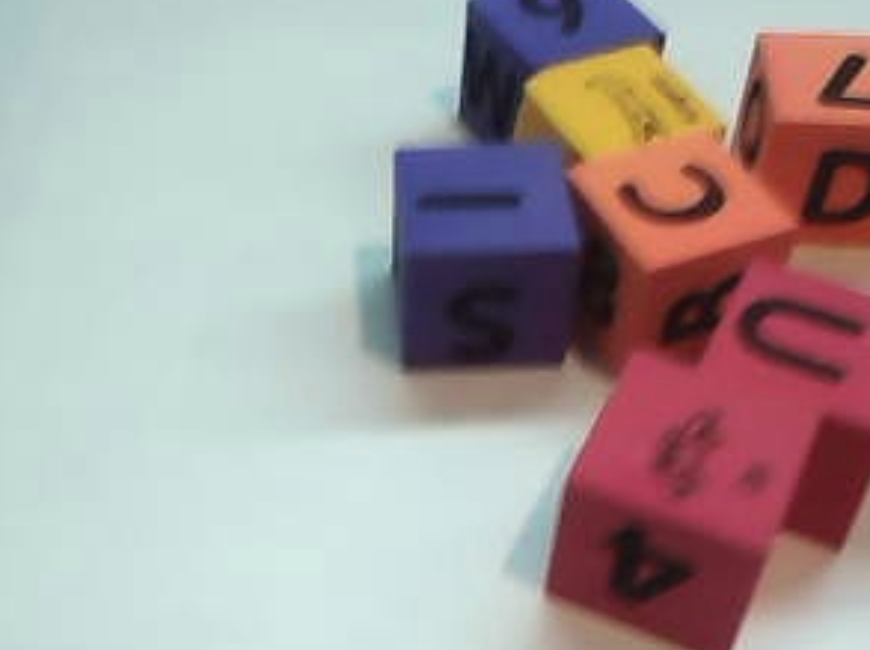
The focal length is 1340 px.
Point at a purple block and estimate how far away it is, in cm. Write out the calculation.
Location: (485, 259)
Edges: (488, 146), (488, 363)
Size in pixels = 363 - 146 = 217 px
Real size ~ 6.5 cm
Depth = focal length * real size / size in pixels = 1340 * 6.5 / 217 = 40.1 cm
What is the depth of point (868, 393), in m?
0.343
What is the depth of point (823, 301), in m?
0.367
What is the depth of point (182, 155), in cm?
48.6
